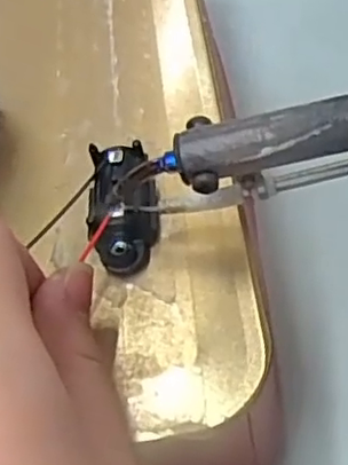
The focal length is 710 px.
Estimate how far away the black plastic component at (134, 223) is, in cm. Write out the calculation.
Endpoints: (120, 145), (125, 278)
Real span ≈ 3.5 cm
Span in the image = √((125 - 120)² + (278 - 145)²) = 133 px
Distance = focal length × real span / span in the image = 710 × 3.5 / 133 = 18.7 cm
